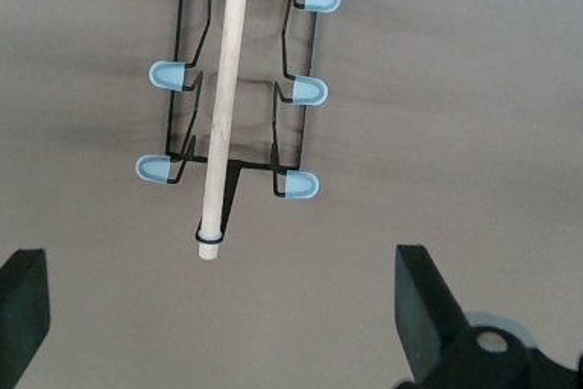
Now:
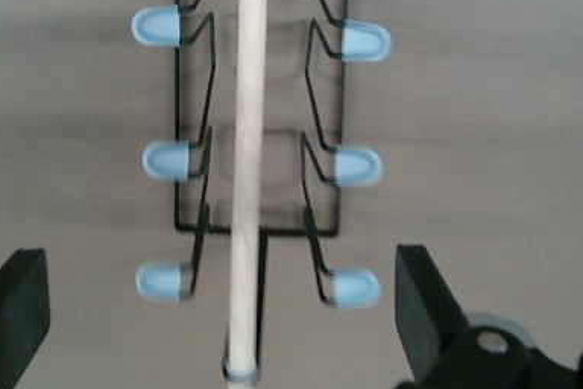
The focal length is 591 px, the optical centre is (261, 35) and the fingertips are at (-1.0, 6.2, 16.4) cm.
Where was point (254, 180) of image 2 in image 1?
[231, 88]
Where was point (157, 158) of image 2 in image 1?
[159, 72]
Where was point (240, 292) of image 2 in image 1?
[213, 172]
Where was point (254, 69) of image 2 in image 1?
[237, 6]
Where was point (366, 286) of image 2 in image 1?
[311, 185]
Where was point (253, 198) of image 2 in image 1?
[229, 104]
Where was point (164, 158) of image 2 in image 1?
[165, 72]
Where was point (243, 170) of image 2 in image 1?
[223, 80]
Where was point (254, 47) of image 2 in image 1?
out of view
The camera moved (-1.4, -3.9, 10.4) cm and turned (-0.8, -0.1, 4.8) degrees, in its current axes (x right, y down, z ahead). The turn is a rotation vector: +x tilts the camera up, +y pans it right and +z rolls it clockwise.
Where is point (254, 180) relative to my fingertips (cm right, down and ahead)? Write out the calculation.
In image 1: (231, 88)
Lens distortion: small
With the camera's turn undone = (231, 88) rotated by (0.8, 0.1, -4.8) degrees = (236, 82)
Shift in y = 82 - 180 = -98 px
Pixels from centre = 82 - 35 = 47 px
Depth = (focal length * move down - pixels from centre * move ahead) / shift = (591 * (-3.9) - 47 * 10.4) / (-98) = (-2304.9 - 488.8) / (-98) = -2793.7 / (-98) = 28.5 cm
Right of the camera = (x - centre x) * depth / focal length = (254 - 261) * 28.5 / 591 = -0.3 cm
Down from the camera = (y - centre y) * depth / focal length = (180 - 35) * 28.5 / 591 = 7.0 cm
Offset = (right, down, depth) - fingertips = (-0.3, 7.0, 28.5) - (-1.0, 6.2, 16.4) = (0.7, 0.8, 12.1) cm
Would the fingertips close on that exact spot? no
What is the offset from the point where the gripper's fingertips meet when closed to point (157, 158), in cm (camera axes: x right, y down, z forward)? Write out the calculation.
In image 1: (159, 72)
Lens distortion: small
With the camera's turn undone = (159, 72) rotated by (0.8, 0.1, -4.8) degrees = (163, 72)
Shift in y = 72 - 158 = -86 px
Pixels from centre = 72 - 35 = 37 px
Depth = (focal length * move down - pixels from centre * move ahead) / shift = (591 * (-3.9) - 37 * 10.4) / (-86) = (-2304.9 - 384.8) / (-86) = -2689.7 / (-86) = 31.3 cm
Right of the camera = (x - centre x) * depth / focal length = (157 - 261) * 31.3 / 591 = -5.5 cm
Down from the camera = (y - centre y) * depth / focal length = (158 - 35) * 31.3 / 591 = 6.5 cm
Offset = (right, down, depth) - fingertips = (-5.5, 6.5, 31.3) - (-1.0, 6.2, 16.4) = (-4.5, 0.3, 14.9) cm
Would the fingertips close on that exact spot? no
